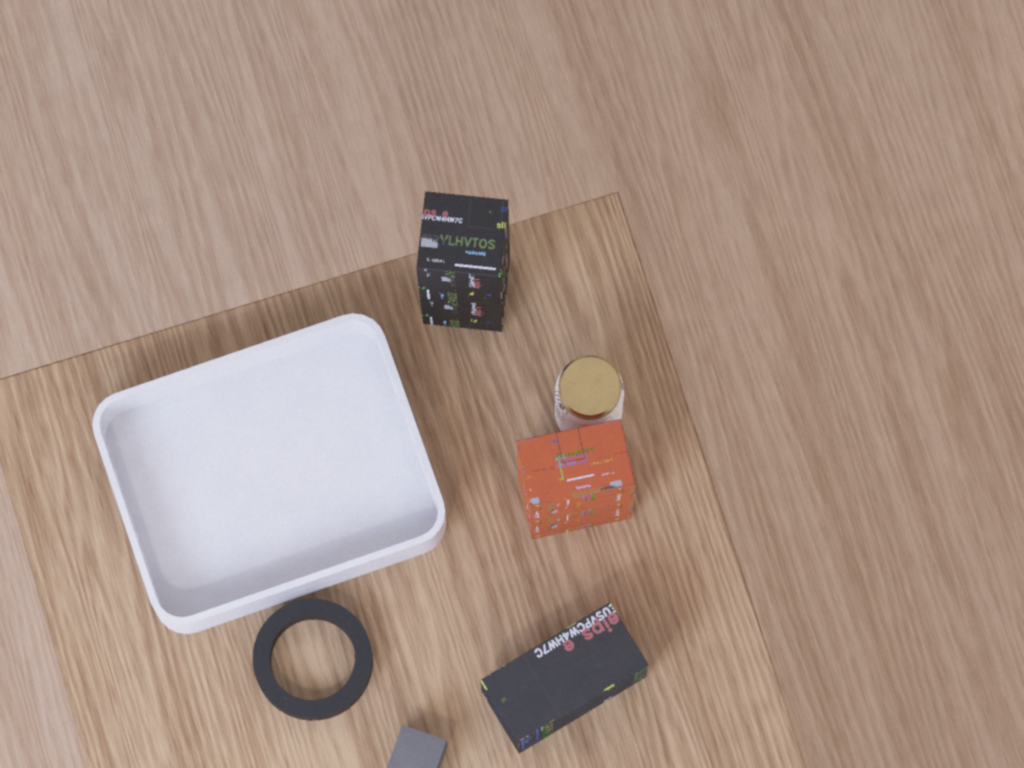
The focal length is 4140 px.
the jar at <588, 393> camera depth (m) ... 3.64
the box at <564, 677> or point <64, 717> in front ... box at <564, 677>
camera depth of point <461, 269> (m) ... 3.57
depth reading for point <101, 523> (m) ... 3.74
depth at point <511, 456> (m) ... 3.75
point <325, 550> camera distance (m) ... 3.73
